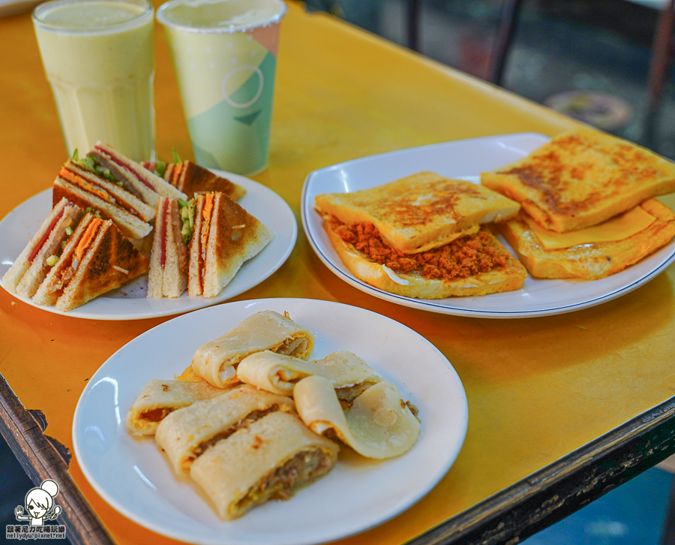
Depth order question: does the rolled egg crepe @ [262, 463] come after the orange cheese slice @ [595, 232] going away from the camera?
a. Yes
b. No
b. No
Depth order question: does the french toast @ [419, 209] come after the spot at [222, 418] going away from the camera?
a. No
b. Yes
b. Yes
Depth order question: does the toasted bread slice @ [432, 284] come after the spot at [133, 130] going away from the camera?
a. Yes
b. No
b. No
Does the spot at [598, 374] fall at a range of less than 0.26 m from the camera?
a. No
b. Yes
a. No
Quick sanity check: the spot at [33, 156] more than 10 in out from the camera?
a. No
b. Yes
b. Yes
